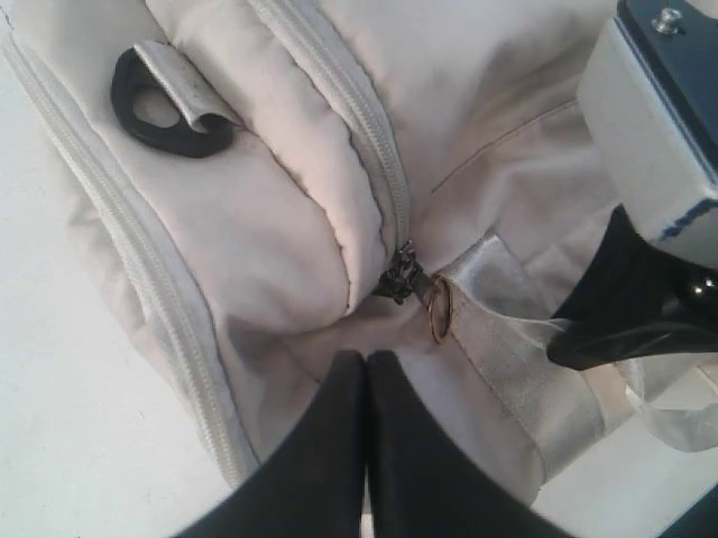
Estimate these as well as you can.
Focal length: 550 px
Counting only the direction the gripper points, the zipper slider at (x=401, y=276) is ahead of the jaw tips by 0.109m.
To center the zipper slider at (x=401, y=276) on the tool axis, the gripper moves 0.017m to the right and 0.021m down.
